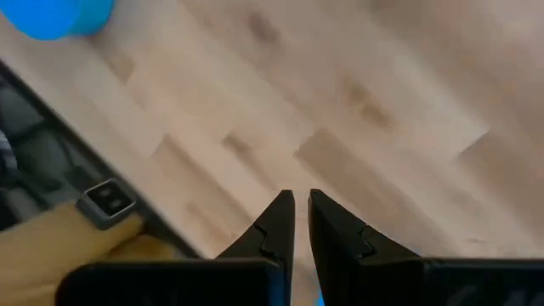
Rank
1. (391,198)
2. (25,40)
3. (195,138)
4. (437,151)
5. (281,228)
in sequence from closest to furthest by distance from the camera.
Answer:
(281,228) → (437,151) → (391,198) → (195,138) → (25,40)

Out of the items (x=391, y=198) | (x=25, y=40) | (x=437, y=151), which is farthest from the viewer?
(x=25, y=40)

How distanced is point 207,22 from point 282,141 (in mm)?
137

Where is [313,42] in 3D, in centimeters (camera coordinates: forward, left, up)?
(24.3, -3.2, 9.9)

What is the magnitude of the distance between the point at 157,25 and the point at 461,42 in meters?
0.28

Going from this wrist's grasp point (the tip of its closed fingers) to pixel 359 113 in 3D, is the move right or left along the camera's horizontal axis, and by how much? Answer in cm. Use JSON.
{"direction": "right", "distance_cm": 6.4}

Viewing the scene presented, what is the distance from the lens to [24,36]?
0.34 metres

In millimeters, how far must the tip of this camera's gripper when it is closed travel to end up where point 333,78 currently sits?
167

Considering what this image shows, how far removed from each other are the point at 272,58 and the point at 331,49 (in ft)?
0.18

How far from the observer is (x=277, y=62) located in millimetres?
257

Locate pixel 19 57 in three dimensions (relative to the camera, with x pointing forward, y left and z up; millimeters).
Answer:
(351, 331, 124)

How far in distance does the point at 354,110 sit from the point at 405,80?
0.05 m

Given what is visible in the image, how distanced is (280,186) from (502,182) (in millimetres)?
197

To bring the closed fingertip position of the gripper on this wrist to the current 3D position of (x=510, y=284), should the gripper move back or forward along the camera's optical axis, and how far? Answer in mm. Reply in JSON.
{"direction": "back", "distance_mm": 74}

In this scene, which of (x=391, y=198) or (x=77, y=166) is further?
(x=77, y=166)

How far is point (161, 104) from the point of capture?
1.005ft

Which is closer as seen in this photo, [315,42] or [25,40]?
[315,42]

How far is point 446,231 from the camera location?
254 mm

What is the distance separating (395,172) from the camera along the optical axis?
25.2 centimetres

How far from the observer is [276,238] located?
6.7cm

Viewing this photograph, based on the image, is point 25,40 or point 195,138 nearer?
point 195,138

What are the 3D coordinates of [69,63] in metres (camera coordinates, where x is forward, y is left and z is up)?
(0.330, 0.252, 0.110)

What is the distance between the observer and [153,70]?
0.977 ft

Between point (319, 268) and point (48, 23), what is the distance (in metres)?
0.35

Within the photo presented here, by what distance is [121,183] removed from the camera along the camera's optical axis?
0.34 metres

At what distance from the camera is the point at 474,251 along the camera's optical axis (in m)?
0.25

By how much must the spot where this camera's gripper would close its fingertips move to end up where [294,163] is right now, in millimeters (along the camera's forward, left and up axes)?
(170, -7, 9)
